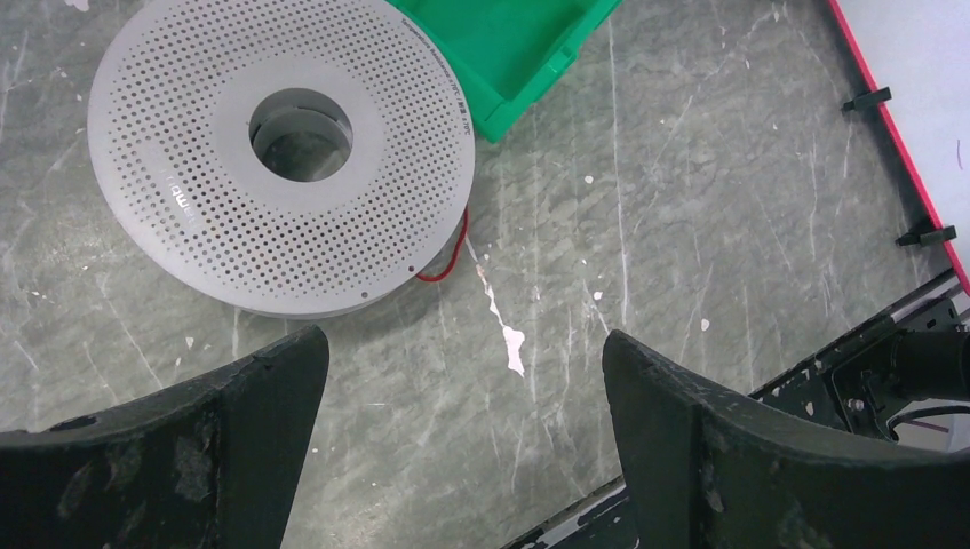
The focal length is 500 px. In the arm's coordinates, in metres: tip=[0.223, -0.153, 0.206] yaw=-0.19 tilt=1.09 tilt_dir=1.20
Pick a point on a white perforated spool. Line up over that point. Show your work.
White perforated spool: pixel (294, 248)
Going straight down, the gripper lands at: (377, 350)
Error right in the image ≈ -0.055 m
Error up in the image ≈ 0.051 m
Image right, in the arm's axes = (cos(yaw), sin(yaw)) = (cos(-0.19), sin(-0.19)) = (0.982, -0.189)
Image up, in the arm's axes = (-sin(yaw), cos(yaw)) = (0.189, 0.982)
Move = error right × image right + error up × image up = -0.055 × (0.982, -0.189) + 0.051 × (0.189, 0.982) = (-0.044, 0.060) m
Target = tip + move = (0.223, -0.153) + (-0.044, 0.060) = (0.179, -0.093) m
Length of the move = √((-0.044)² + 0.060²) = 0.074 m
Lined up already (within 0.02 m)? 0.074 ≥ 0.02, so no
